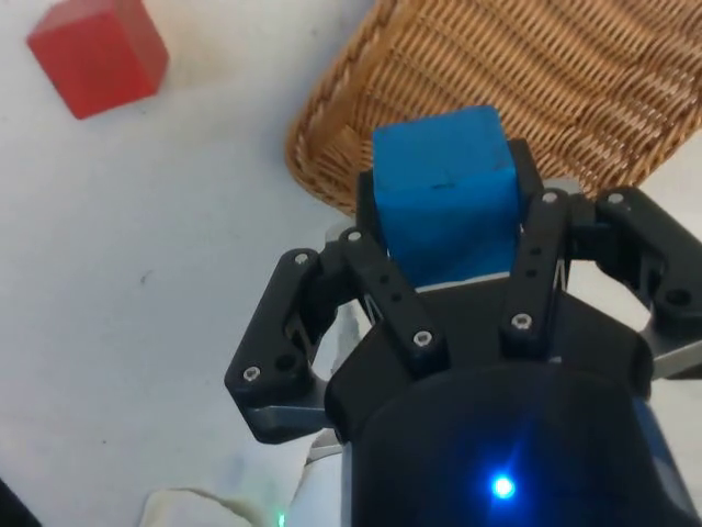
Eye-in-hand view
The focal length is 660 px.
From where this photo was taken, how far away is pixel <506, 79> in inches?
15.9in

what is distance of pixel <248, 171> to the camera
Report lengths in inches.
17.7in

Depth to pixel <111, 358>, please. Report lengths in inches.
22.0in

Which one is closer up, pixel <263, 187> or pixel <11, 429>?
pixel <263, 187>

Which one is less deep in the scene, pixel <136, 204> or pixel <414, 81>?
pixel <414, 81>

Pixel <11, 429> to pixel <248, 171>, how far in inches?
14.1in

